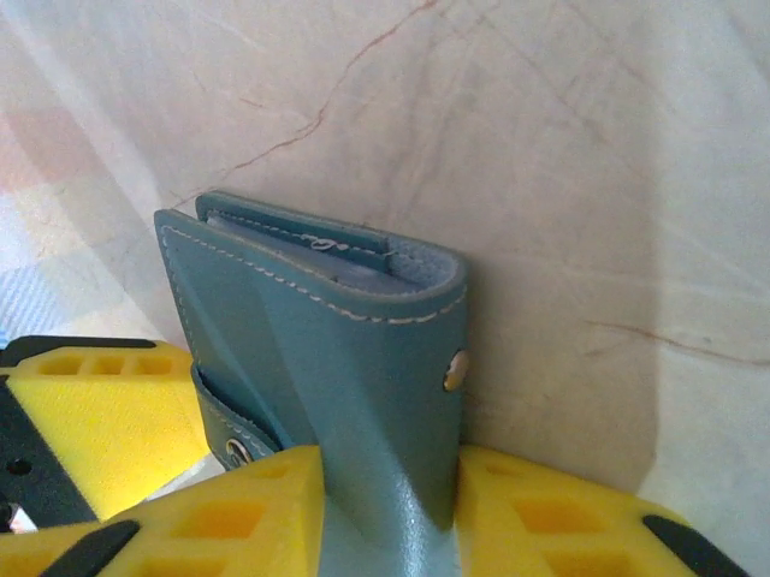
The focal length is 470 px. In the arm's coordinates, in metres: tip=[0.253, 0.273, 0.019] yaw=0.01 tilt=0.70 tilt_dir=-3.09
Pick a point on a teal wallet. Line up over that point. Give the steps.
Teal wallet: at (325, 325)
Going straight down, the gripper lands at: (386, 468)
Offset right in the picture: about -0.002 m
Offset up in the picture: about 0.038 m
Picture right, in the arm's axes = (cos(yaw), sin(yaw)) = (cos(0.01), sin(0.01)) = (1.000, 0.010)
Picture up, in the arm's axes = (-sin(yaw), cos(yaw)) = (-0.010, 1.000)
Move = offset right * picture right + offset up * picture up = -0.002 * (1.000, 0.010) + 0.038 * (-0.010, 1.000) = (-0.002, 0.038) m
New position = tip + move = (0.253, 0.273) + (-0.002, 0.038) = (0.251, 0.311) m
Length of the move = sqrt((-0.002)^2 + 0.038^2) = 0.038 m
Already lined up (within 0.02 m)? 0.038 >= 0.02, so no
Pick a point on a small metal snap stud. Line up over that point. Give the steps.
Small metal snap stud: at (461, 361)
Going straight down, the gripper lands at: (386, 468)
Offset right in the picture: about 0.014 m
Offset up in the picture: about 0.032 m
Picture right, in the arm's axes = (cos(yaw), sin(yaw)) = (cos(0.01), sin(0.01)) = (1.000, 0.010)
Picture up, in the arm's axes = (-sin(yaw), cos(yaw)) = (-0.010, 1.000)
Move = offset right * picture right + offset up * picture up = 0.014 * (1.000, 0.010) + 0.032 * (-0.010, 1.000) = (0.014, 0.032) m
New position = tip + move = (0.253, 0.273) + (0.014, 0.032) = (0.267, 0.305) m
Length of the move = sqrt(0.014^2 + 0.032^2) = 0.035 m
Already lined up (within 0.02 m)? 0.035 >= 0.02, so no
